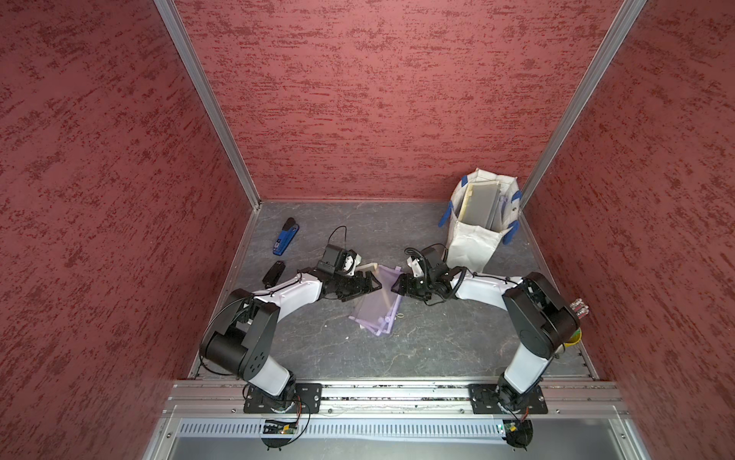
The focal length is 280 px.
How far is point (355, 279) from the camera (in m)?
0.81
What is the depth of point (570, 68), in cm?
84.2
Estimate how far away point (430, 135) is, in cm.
100.3
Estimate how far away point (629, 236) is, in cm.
73.7
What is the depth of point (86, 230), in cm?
53.6
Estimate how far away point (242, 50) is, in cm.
80.2
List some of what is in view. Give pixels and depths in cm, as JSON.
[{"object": "aluminium front rail", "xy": [566, 398], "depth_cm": 76.9}, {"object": "blue black stapler", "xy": [290, 228], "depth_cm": 110.5}]
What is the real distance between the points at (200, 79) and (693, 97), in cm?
125.1
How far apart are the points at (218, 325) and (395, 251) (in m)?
0.69
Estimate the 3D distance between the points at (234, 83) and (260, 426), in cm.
99.3
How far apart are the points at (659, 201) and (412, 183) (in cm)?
75.0
